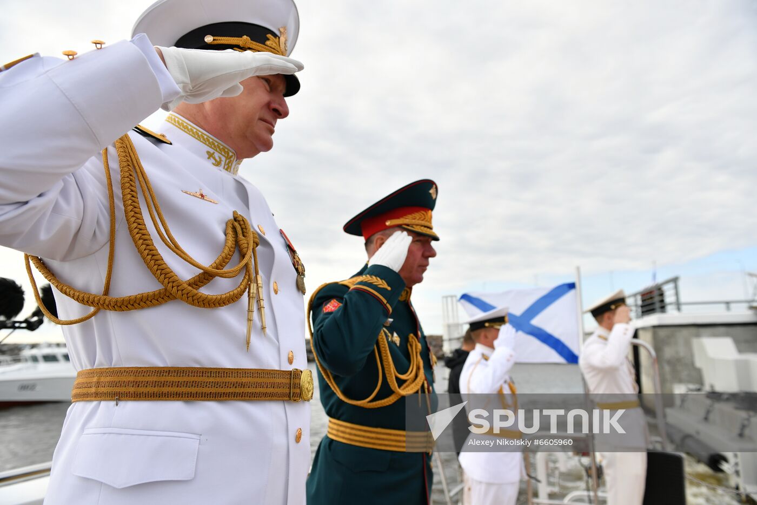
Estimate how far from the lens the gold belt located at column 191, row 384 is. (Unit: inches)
~35.4 inches
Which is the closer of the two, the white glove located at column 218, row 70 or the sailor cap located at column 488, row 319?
the white glove
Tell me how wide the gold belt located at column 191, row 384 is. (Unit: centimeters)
~4.7 centimeters
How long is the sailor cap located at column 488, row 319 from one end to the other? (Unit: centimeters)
~24.7 centimeters
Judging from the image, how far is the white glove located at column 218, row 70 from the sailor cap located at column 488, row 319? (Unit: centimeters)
~280.5 centimeters
